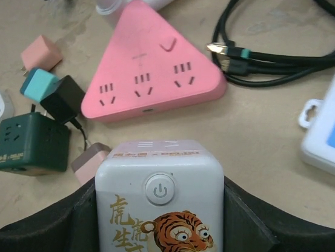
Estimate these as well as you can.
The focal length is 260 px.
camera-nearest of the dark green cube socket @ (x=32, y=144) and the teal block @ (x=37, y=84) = the dark green cube socket
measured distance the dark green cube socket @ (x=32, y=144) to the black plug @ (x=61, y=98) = 0.055 metres
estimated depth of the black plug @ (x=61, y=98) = 0.275 metres
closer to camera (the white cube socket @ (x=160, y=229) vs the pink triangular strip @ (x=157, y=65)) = the white cube socket
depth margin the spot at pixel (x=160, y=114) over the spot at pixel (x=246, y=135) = 0.040 metres
